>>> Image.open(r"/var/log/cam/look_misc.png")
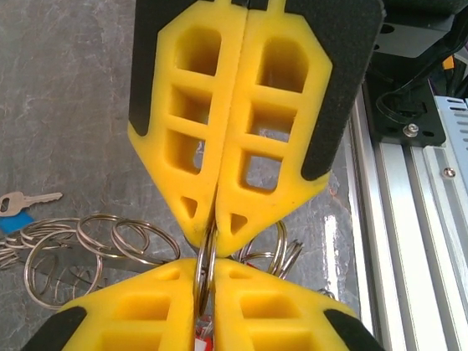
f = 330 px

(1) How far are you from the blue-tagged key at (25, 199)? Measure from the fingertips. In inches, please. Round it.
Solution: Approx. 10 inches.
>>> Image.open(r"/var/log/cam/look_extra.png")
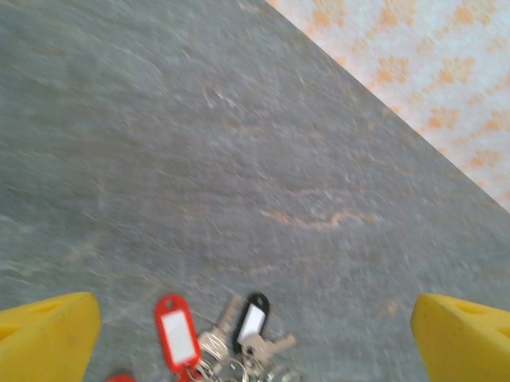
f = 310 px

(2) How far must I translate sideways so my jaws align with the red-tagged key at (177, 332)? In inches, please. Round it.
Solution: Left: 2 inches.
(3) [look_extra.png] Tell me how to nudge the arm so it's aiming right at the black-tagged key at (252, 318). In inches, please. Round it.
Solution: Left: 0 inches and down: 5 inches.
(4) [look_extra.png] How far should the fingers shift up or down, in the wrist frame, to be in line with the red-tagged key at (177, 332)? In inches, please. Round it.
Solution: Down: 4 inches.
